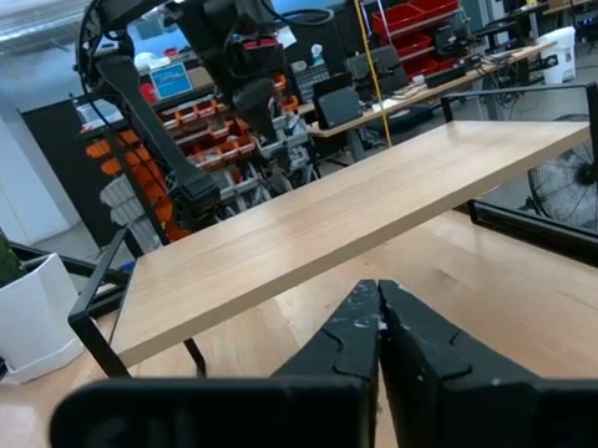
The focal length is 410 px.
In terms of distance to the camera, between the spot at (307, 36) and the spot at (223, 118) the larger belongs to the spot at (307, 36).
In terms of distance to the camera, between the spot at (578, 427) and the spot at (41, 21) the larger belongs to the spot at (41, 21).
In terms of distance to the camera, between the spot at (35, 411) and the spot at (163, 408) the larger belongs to the spot at (35, 411).
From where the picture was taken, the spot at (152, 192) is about 2.69 meters away.
